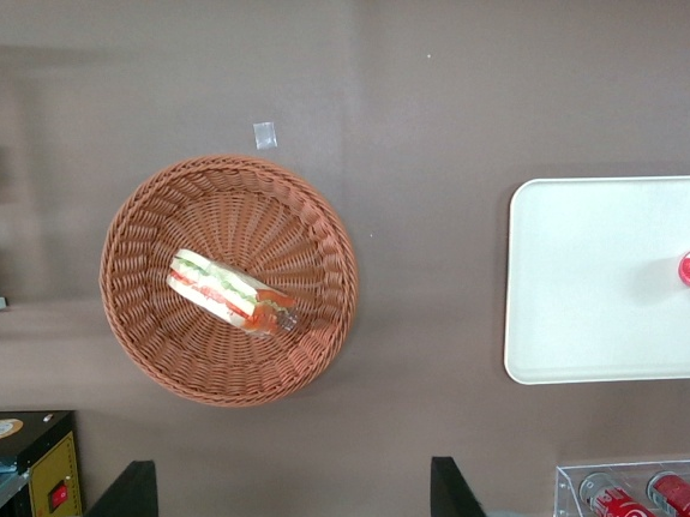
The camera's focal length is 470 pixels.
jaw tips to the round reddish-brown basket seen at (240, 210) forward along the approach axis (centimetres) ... 42.2
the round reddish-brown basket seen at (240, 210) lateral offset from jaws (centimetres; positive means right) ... -8.8
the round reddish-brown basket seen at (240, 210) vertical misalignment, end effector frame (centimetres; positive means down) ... -8.6
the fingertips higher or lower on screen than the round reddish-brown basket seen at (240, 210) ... lower
